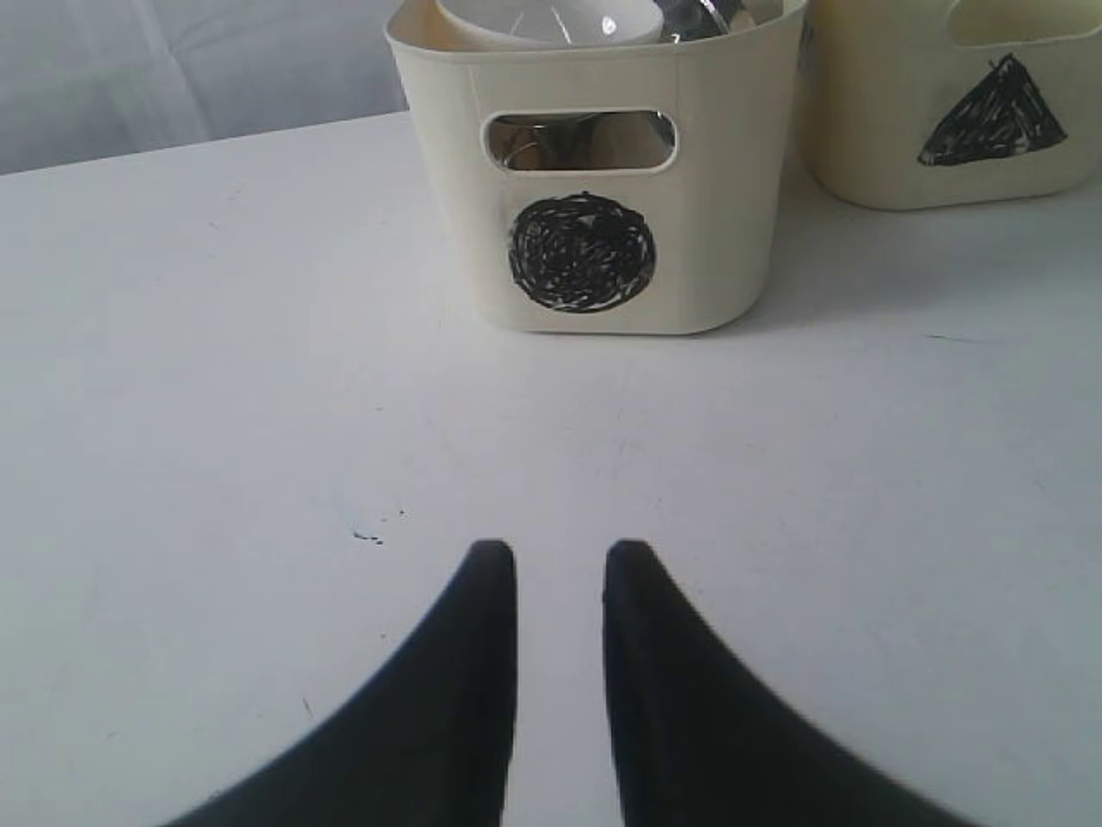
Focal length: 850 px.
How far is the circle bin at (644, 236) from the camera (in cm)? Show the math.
True span ≈ 15.6 cm
Edges: (427, 167), (780, 167)
Span in pixels = 780 - 427 = 353 px
Depth = focal length * true span / span in pixels = 850 * 15.6 / 353 = 37.6 cm
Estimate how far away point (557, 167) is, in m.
0.387
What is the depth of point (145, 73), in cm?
71.1
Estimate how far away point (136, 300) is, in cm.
50.5
